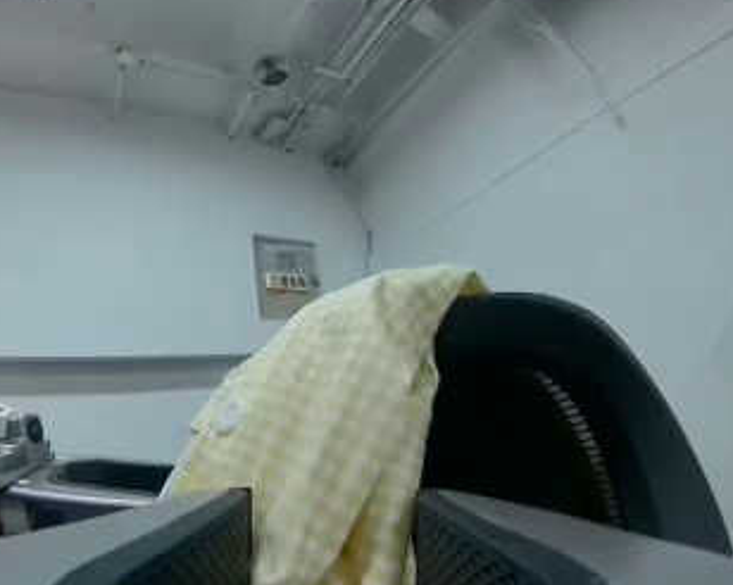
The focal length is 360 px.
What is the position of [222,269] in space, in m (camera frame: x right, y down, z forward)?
(-0.841, -0.140, 1.996)

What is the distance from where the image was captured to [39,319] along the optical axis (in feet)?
4.234

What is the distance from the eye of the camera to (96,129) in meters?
1.751

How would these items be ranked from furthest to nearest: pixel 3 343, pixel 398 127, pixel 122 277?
pixel 398 127
pixel 122 277
pixel 3 343

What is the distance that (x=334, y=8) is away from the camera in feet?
6.100

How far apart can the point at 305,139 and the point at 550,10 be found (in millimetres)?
1866

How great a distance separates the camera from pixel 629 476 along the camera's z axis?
0.127 metres

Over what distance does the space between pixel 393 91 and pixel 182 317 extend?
2103mm

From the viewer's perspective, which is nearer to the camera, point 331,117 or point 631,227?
point 631,227

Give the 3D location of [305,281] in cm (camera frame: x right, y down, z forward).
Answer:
(-39.8, -7.3, 233.5)

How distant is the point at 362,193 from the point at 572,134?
1586 mm

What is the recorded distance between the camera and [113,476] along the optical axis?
0.588ft

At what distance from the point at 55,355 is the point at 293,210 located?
1736 millimetres

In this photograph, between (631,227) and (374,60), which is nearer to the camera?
(631,227)

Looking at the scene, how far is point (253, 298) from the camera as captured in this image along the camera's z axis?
205.8 centimetres

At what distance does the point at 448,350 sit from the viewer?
140 millimetres

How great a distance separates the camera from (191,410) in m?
1.673

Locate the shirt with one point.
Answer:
(324, 529)
